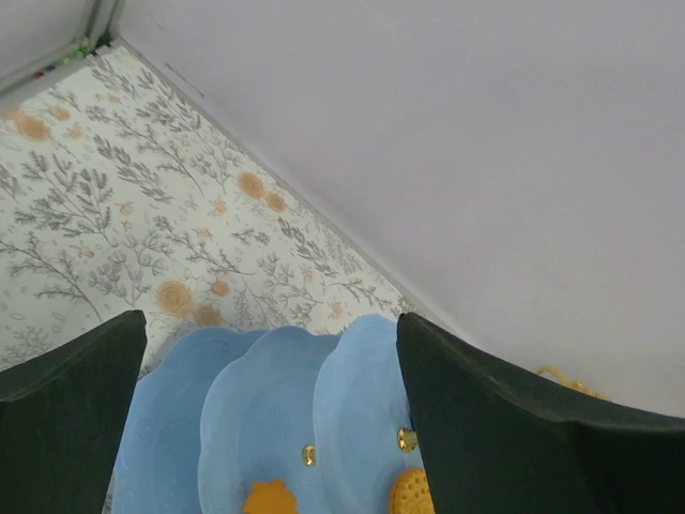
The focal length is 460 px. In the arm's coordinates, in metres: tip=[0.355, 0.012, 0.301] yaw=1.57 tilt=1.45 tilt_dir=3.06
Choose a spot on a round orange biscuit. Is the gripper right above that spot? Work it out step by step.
Round orange biscuit: pixel (413, 482)
Going straight down, the gripper lands at: (71, 448)
Gap right in the image ~ 0.150 m
Gap up in the image ~ -0.033 m
Image right, in the arm's axes = (cos(yaw), sin(yaw)) = (cos(1.57), sin(1.57)) = (0.001, 1.000)
Image up, in the arm's axes = (-sin(yaw), cos(yaw)) = (-1.000, 0.001)
Move = gap right * image right + gap up * image up = 0.150 * (0.001, 1.000) + (-0.033) * (-1.000, 0.001) = (0.033, 0.150) m
Target = tip + move = (0.355, 0.012) + (0.033, 0.150) = (0.388, 0.162) m
Length of the move = sqrt(0.033**2 + 0.150**2) = 0.154 m
Lined up (within 0.02 m)? 0.154 >= 0.02, so no
